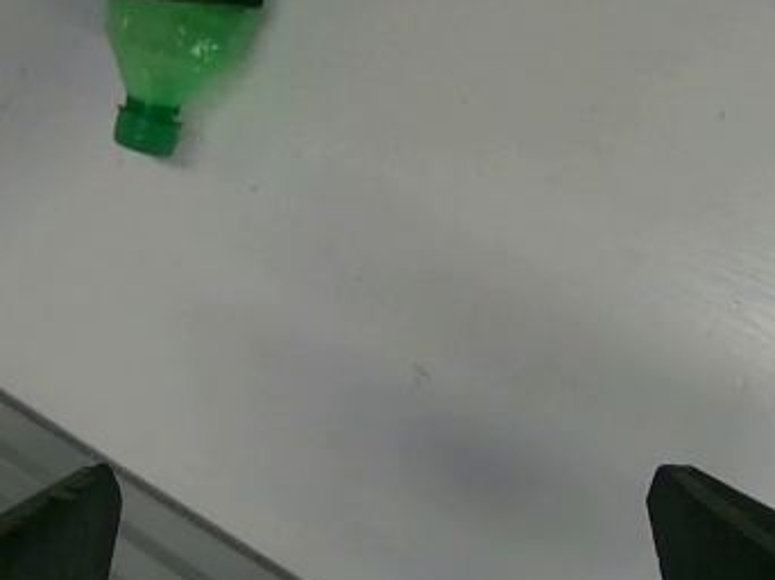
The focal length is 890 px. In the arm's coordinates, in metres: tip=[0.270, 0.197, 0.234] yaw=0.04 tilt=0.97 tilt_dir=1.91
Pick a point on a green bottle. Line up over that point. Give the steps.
Green bottle: pixel (177, 46)
Where the gripper would land: (620, 437)
Offset right in the image ≈ -0.190 m
Offset up in the image ≈ 0.184 m
Image right, in the arm's axes = (cos(yaw), sin(yaw)) = (cos(0.04), sin(0.04)) = (0.999, 0.040)
Image up, in the arm's axes = (-sin(yaw), cos(yaw)) = (-0.040, 0.999)
Move = offset right · image right + offset up · image up = -0.190 · (0.999, 0.040) + 0.184 · (-0.040, 0.999) = (-0.197, 0.176) m
Goal = tip + move = (0.270, 0.197) + (-0.197, 0.176) = (0.073, 0.373) m
Distance to move = √((-0.197)² + 0.176²) = 0.264 m
Already lined up (within 0.02 m)? 0.264 ≥ 0.02, so no
